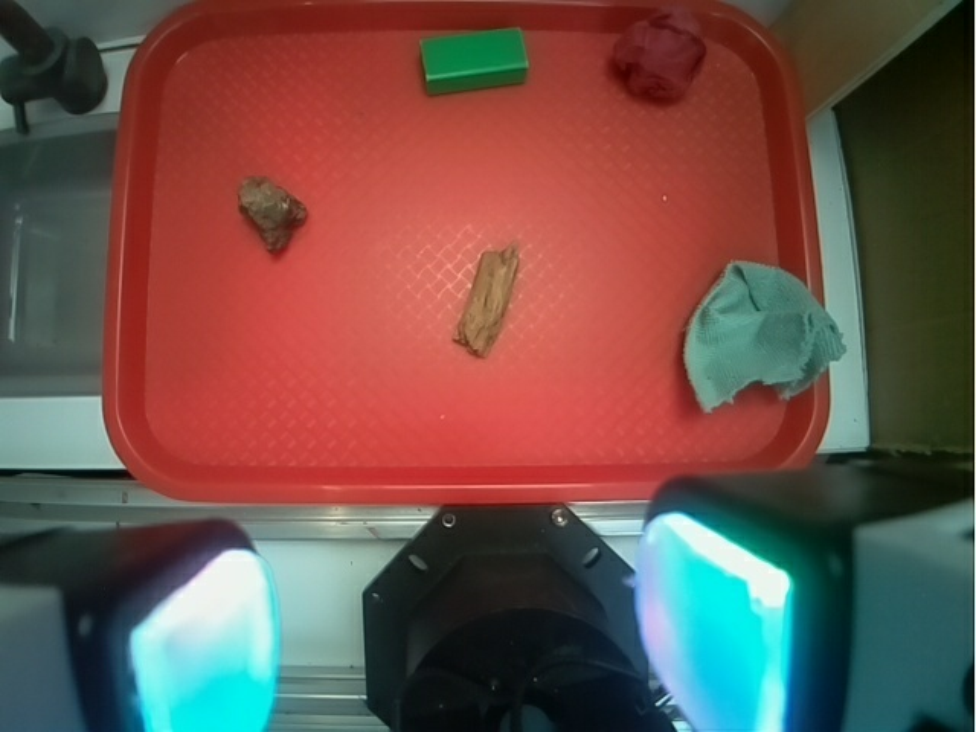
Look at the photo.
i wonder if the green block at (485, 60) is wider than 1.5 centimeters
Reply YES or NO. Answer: YES
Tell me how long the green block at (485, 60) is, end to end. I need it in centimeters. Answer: approx. 6.1 centimeters
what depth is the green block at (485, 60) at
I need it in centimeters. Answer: approx. 29.2 centimeters
